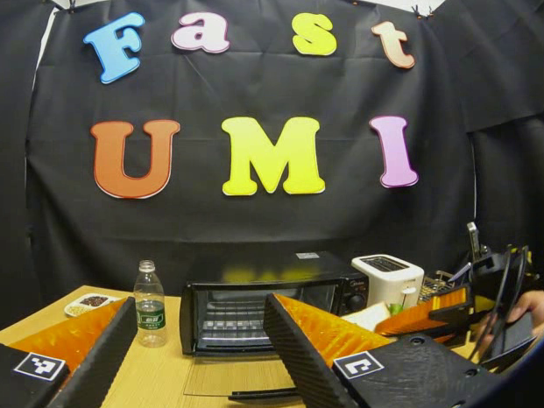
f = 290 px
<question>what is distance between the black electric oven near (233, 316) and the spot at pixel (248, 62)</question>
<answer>About 91.8 centimeters.</answer>
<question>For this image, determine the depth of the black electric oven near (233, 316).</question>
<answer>About 54.4 centimeters.</answer>
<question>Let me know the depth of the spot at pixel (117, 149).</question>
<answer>About 78.4 centimeters.</answer>
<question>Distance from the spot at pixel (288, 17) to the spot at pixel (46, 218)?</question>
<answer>About 130.4 centimeters.</answer>
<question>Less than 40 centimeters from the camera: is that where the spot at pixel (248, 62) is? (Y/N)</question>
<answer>N.</answer>
